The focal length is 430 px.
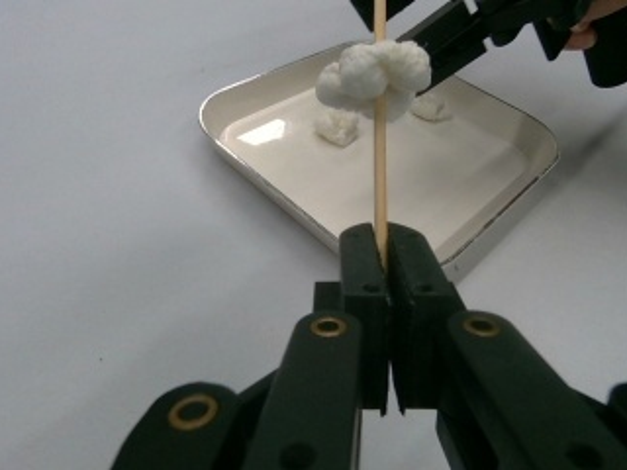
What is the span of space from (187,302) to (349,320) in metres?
0.110

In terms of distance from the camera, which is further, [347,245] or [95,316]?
[95,316]

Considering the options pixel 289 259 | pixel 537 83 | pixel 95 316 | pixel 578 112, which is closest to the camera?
pixel 95 316

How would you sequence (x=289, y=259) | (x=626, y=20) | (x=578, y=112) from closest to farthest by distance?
(x=289, y=259)
(x=626, y=20)
(x=578, y=112)

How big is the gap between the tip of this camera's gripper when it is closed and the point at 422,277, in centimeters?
3.4

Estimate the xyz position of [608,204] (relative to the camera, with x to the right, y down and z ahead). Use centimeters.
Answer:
(15.7, -1.6, 21.8)

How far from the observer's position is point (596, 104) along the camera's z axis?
286 millimetres

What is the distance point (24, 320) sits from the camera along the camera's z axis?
0.157 m

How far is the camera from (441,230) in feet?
0.643

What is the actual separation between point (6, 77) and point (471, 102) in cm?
27.6

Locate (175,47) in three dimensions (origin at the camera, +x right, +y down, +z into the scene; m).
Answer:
(-0.094, -0.128, 0.293)

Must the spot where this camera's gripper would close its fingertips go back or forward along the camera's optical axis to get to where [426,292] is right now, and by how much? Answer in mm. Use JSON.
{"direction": "back", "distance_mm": 39}

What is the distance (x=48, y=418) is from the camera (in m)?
0.136

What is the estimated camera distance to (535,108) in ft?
0.908

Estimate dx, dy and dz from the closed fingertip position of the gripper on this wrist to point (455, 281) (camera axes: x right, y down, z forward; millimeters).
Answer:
(46, 12, 67)

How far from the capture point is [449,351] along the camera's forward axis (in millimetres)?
66

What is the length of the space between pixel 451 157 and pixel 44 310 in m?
0.202

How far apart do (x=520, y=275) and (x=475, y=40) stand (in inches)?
3.97

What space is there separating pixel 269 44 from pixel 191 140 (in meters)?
0.120

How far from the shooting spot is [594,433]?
0.151ft

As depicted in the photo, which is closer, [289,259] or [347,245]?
[347,245]

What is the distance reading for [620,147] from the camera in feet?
0.832

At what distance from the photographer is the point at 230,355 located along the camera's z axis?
0.502ft

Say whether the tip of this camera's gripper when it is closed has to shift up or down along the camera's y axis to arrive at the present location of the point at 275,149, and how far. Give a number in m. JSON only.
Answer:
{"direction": "up", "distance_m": 0.053}

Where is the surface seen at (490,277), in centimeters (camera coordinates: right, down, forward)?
(7.8, 1.8, 18.2)

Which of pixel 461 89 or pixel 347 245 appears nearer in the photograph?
pixel 347 245

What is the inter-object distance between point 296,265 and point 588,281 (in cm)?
13.1
